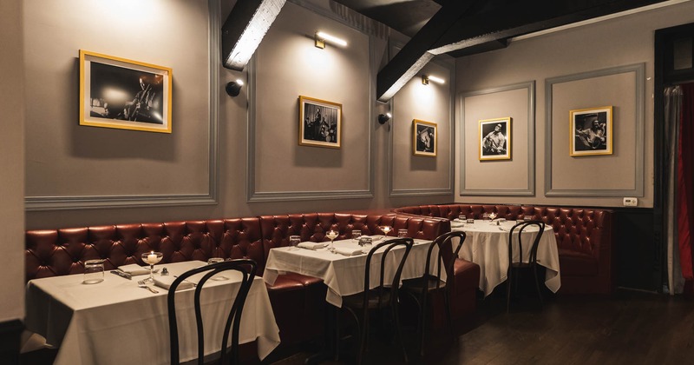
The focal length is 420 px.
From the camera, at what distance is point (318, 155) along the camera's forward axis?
505cm

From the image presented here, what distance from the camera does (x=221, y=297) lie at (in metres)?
2.18

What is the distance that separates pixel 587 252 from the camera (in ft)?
17.4

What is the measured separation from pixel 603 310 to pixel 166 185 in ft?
14.9

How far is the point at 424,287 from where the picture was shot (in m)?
3.33

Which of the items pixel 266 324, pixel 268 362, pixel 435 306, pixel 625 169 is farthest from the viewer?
pixel 625 169

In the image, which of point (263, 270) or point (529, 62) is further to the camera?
point (529, 62)

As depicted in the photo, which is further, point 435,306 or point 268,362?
point 435,306

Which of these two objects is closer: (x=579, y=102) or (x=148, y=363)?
(x=148, y=363)

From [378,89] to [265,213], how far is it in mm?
2425

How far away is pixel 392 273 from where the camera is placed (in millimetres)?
3305

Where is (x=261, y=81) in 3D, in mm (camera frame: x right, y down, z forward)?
(-893, -1056, 4434)

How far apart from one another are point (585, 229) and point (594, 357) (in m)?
2.52

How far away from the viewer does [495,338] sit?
3635 millimetres

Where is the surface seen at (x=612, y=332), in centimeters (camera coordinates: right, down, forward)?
(238, 134, 380)

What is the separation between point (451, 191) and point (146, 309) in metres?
5.89

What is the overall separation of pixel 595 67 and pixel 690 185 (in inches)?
74.7

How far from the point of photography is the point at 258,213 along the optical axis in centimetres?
443

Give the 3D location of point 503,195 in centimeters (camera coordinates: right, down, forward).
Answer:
(246, 21, 665)

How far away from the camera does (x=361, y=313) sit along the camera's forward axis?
3.42m

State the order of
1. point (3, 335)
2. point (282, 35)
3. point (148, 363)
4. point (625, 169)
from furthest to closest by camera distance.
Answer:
point (625, 169), point (282, 35), point (148, 363), point (3, 335)

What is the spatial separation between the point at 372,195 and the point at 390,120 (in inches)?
44.7

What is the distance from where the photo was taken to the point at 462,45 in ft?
16.5
